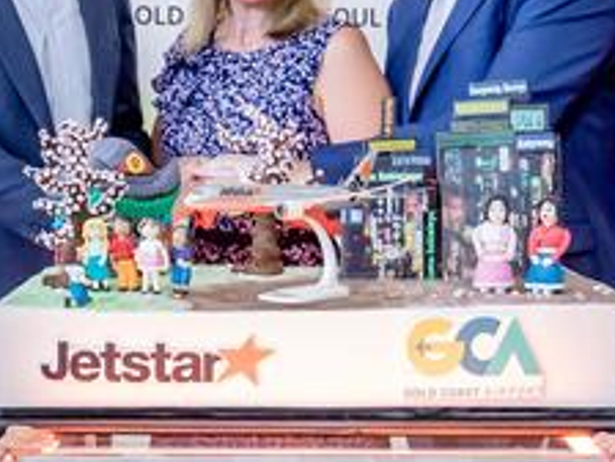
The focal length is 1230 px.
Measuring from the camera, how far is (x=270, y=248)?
153 centimetres

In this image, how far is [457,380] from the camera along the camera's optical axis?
4.20 ft

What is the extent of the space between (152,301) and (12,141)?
77 cm

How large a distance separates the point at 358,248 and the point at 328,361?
23cm

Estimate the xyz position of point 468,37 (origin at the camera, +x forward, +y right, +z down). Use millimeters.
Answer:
(1894, 249, -301)

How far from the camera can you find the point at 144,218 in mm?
1551

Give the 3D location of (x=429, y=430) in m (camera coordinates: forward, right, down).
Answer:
(1.28, 0.13, 0.20)

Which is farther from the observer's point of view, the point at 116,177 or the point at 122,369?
the point at 116,177

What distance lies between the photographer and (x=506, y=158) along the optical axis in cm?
144

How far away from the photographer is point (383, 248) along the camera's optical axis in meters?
1.47

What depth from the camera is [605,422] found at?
1.28 metres

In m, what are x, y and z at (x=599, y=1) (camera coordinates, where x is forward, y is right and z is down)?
(1.84, 0.44, -0.35)

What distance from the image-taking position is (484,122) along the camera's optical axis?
56.9 inches

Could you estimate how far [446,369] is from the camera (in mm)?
1277

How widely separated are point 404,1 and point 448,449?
1.08m

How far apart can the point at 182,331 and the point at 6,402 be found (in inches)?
8.2

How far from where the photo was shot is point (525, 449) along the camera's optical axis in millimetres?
1282

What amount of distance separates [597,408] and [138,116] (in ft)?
3.97

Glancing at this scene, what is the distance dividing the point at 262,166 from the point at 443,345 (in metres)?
0.41
